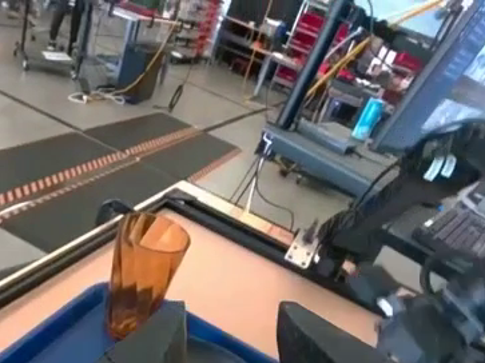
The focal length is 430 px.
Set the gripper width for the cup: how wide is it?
0.074 meters
